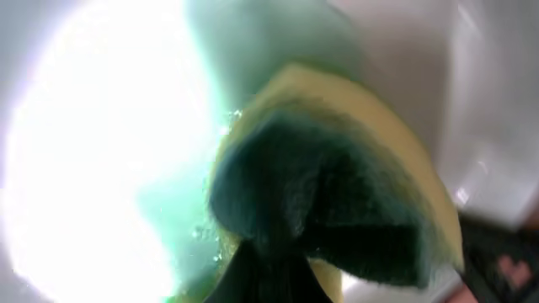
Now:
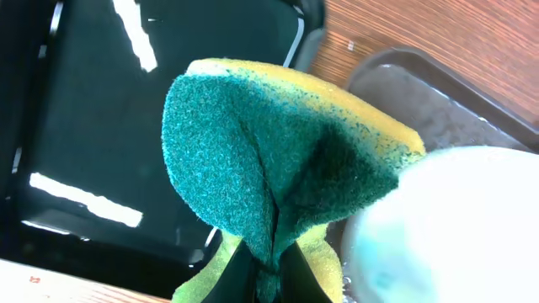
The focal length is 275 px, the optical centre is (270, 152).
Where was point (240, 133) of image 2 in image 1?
moved
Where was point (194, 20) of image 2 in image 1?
out of view
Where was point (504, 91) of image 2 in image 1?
out of view
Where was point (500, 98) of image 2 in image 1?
out of view
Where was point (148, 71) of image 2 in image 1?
out of view
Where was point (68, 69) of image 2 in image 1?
out of view
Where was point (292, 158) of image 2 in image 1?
moved
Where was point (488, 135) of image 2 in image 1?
out of view
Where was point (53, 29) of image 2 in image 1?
out of view
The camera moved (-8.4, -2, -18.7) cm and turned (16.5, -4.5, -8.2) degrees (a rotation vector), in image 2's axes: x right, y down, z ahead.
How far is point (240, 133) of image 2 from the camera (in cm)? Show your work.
In image 1: it moved, so can't triangulate
Depth by eye ~ 7.8 cm
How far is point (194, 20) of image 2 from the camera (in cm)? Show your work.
In image 1: out of view, so can't triangulate
Depth by eye ~ 20.8 cm
